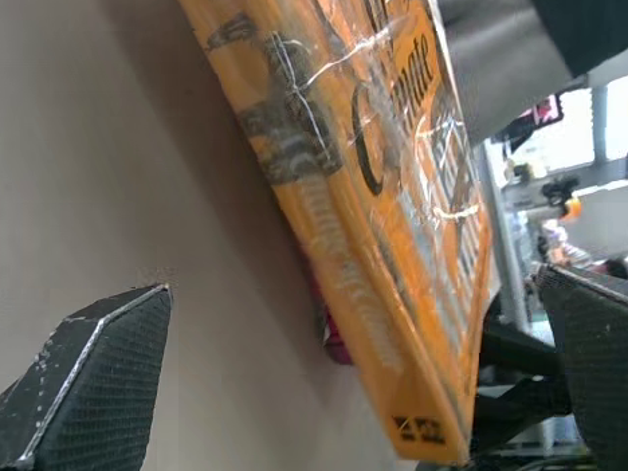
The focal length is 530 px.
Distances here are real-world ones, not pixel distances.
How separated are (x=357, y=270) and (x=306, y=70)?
2.22 inches

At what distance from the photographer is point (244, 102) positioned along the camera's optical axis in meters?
0.135

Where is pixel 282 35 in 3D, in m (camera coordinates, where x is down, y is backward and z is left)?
(-0.047, -0.128, 0.008)

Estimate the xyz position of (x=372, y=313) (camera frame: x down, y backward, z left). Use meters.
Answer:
(0.024, -0.160, -0.018)

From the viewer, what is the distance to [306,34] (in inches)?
5.35

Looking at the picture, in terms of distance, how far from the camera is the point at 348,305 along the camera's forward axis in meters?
0.159

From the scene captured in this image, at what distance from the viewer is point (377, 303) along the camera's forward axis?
0.517 ft

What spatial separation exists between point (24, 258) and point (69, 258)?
1.0 cm

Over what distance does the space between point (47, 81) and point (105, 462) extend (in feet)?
0.320

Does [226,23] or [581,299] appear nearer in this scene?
[581,299]

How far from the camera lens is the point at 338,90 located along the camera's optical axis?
14.8 centimetres

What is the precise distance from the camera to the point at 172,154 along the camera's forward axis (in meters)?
0.157

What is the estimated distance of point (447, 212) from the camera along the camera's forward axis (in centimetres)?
22.7

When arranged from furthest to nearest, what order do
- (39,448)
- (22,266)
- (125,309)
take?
(22,266) > (125,309) > (39,448)

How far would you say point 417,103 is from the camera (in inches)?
8.66

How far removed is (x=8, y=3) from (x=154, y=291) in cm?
8.3

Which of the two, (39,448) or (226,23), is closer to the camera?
(39,448)

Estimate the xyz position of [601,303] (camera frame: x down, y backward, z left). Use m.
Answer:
(0.011, -0.082, -0.045)

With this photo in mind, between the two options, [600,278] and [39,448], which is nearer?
[39,448]

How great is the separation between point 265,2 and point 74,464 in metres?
0.105

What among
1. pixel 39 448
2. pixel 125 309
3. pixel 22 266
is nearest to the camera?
pixel 39 448

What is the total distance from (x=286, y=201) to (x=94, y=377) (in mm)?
86

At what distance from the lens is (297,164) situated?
0.140m
